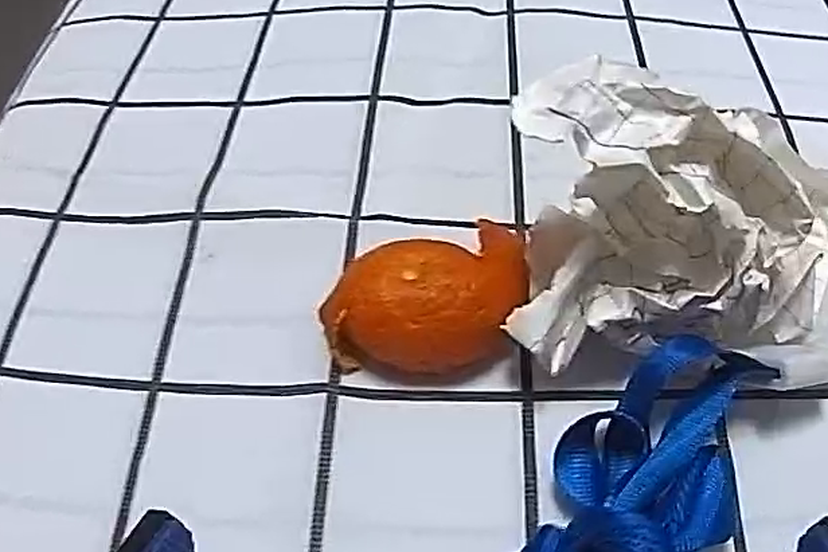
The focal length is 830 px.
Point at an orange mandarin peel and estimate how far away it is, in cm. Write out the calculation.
Pixel: (424, 308)
Endpoints: (325, 332), (529, 285)
Apparent size = sqrt((529 - 325)^2 + (332 - 285)^2) = 209 px
Actual size ≈ 4.1 cm
Distance = focal length * actual size / apparent size = 830 * 4.1 / 209 = 16.3 cm
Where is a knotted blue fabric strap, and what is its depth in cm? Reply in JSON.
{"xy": [625, 516], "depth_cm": 12.9}
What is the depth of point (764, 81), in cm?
23.8
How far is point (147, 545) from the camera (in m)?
0.098
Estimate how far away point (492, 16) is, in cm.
24.9
